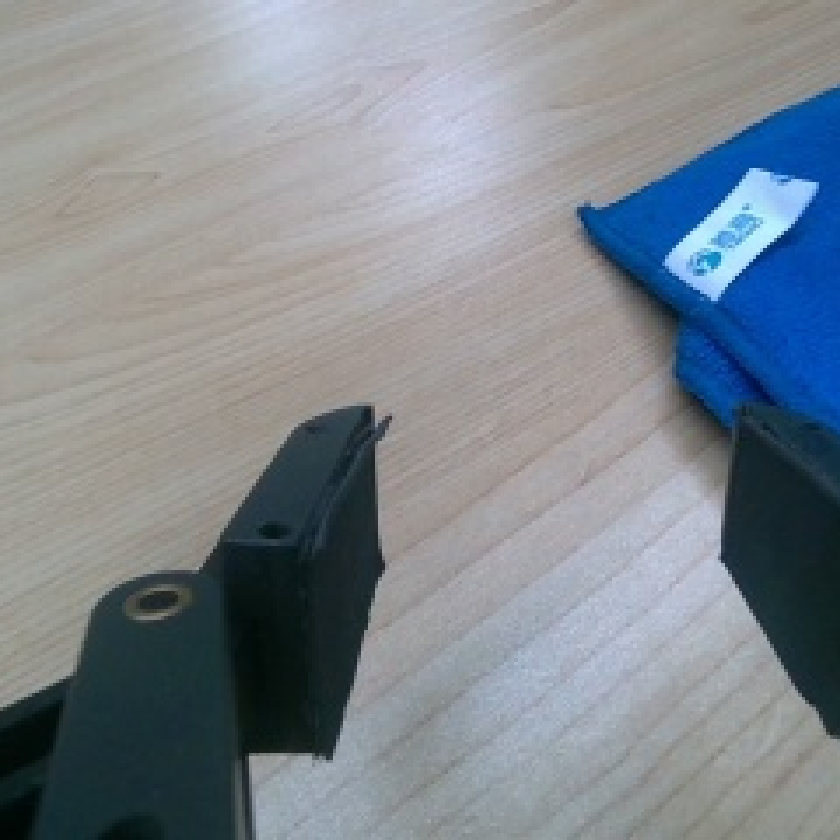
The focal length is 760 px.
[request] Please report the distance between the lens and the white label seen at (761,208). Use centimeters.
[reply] 18.9 cm
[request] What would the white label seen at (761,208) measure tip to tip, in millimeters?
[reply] 35 mm
